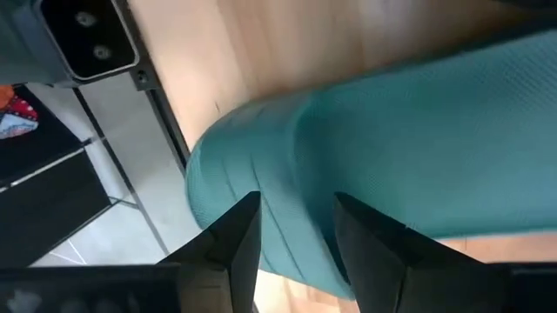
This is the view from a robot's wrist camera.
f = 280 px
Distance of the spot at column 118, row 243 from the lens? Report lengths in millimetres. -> 1809
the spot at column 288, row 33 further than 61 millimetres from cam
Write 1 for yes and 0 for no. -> 1
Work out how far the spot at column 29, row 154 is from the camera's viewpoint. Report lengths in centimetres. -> 145.1
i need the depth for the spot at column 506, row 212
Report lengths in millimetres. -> 116
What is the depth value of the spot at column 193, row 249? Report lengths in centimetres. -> 6.3
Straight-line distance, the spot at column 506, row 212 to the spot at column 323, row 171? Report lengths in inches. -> 3.0
